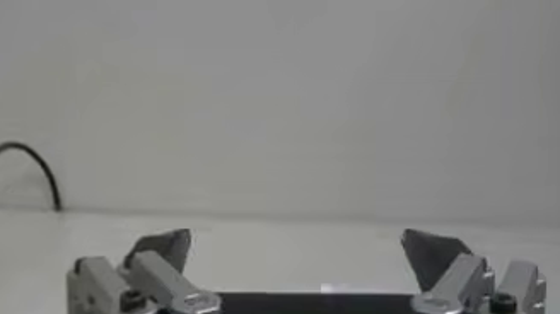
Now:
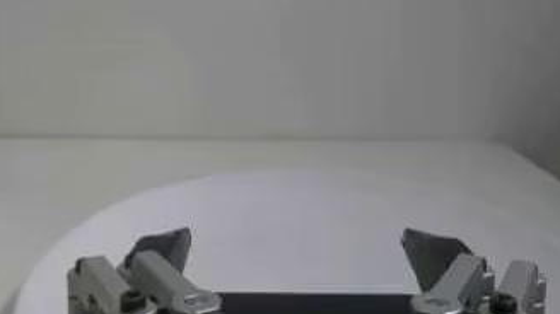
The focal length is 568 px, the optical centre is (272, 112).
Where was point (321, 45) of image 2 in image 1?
[423, 118]
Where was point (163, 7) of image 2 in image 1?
[249, 80]
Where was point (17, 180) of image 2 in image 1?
hidden
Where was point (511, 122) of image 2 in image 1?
out of view
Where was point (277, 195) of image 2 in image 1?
hidden
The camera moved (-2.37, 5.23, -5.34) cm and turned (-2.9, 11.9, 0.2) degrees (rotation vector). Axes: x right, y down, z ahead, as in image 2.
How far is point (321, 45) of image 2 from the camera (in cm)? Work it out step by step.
Same point in image 1: (423, 118)
Lens distortion: small
Without the rotation = (423, 118) rotated by (2.9, -11.9, -0.2) degrees = (302, 89)
Parallax in y = 89 - 45 = 44 px
Pixels from centre = 89 - 112 = -23 px
Depth = (focal length * move down - pixels from centre * move ahead) / parallax = (568 * 5.23 - (-23) * (-5.34)) / 44 = (2970.64 - 122.82) / 44 = 2847.82 / 44 = 64.7 cm
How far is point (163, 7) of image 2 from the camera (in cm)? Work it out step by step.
Same point in image 1: (249, 80)
Lens distortion: small
Without the rotation = (249, 80) rotated by (2.9, -11.9, -0.2) degrees = (128, 50)
Parallax in y = 50 - 7 = 43 px
Pixels from centre = 50 - 112 = -62 px
Depth = (focal length * move down - pixels from centre * move ahead) / parallax = (568 * 5.23 - (-62) * (-5.34)) / 43 = (2970.64 - 331.08) / 43 = 2639.56 / 43 = 61.4 cm
